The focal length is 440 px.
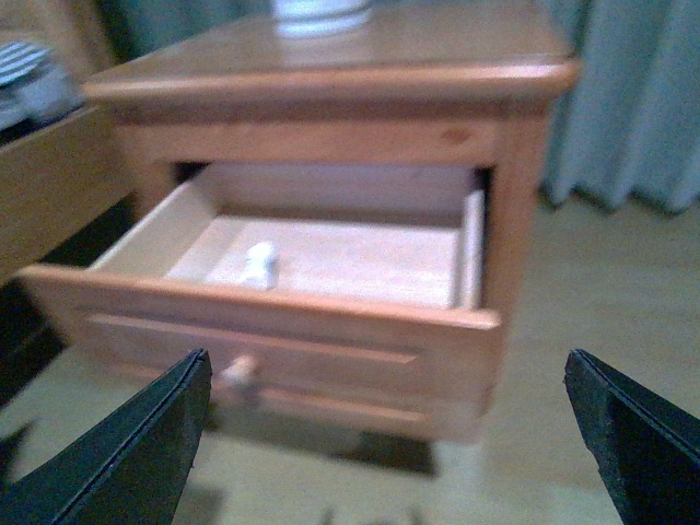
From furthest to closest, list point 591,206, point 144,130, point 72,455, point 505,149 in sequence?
point 591,206 → point 144,130 → point 505,149 → point 72,455

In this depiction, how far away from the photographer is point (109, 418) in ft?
0.244

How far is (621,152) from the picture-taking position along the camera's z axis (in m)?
0.944

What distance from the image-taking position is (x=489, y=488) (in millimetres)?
567

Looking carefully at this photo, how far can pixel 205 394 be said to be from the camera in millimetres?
99

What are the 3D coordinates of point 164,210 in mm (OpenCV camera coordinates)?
(-203, -63, 475)

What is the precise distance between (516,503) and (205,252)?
0.500 metres

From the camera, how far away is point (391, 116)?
409mm

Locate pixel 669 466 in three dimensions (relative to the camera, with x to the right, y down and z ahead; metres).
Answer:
(0.054, 0.034, 0.073)

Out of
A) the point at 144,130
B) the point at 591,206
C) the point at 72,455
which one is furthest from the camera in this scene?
the point at 591,206

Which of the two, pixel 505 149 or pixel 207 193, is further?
pixel 207 193

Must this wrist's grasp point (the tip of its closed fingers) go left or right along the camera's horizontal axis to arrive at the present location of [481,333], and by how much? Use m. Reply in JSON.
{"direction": "right", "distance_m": 0.072}

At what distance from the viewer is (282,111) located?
0.438 m

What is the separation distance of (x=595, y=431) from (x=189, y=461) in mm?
86

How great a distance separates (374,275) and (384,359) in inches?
6.36

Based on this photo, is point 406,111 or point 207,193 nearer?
point 406,111

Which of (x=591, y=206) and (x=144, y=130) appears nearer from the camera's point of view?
(x=144, y=130)

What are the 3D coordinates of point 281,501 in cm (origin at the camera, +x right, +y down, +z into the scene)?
(-9.4, 32.0, 59.3)

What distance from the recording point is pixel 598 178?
1027mm

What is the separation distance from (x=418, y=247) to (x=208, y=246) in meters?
0.253

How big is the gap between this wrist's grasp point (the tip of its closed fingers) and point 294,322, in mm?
202

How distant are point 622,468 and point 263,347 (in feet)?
0.875

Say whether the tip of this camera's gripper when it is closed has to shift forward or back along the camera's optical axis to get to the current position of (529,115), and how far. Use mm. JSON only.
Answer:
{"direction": "forward", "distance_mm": 261}

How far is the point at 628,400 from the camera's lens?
8.1cm

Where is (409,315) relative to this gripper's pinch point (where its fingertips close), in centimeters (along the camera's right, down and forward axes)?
(2.9, 0.7, 17.0)

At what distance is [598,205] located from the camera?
0.987m

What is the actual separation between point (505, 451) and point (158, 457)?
0.619 m
